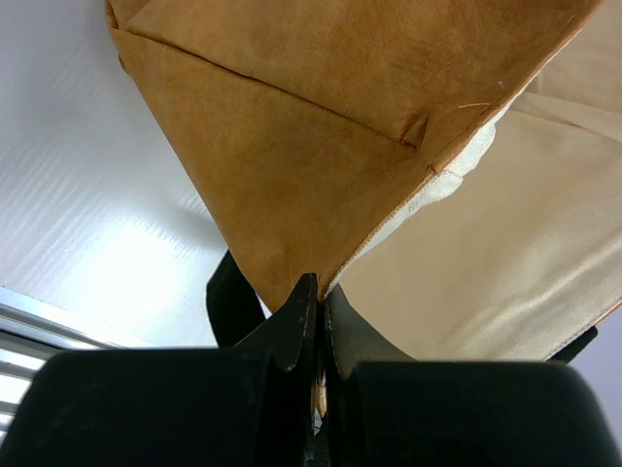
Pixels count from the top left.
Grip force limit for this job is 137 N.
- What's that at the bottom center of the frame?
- It's the gripper's pair of dark fingers.
- Please report the distance between the lens and the spot at (572, 245). Roughly is fine.
- 22cm
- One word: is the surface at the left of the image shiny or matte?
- Shiny
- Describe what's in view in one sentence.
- A dark two-fingered gripper is at the edge of a piece of brown suede-like material with a pale cream side, over a shiny light surface.
- Given the point @ (291, 165) and the spot at (152, 211), return the one closer to the camera.
- the point @ (291, 165)
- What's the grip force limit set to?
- 137 N
- Pick the farther one: the spot at (38, 355) or the spot at (559, 299).
- the spot at (38, 355)
- If you measured from the camera, would the spot at (163, 105) or the spot at (1, 220) be closer?
- the spot at (163, 105)
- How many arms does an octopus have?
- Eight arms
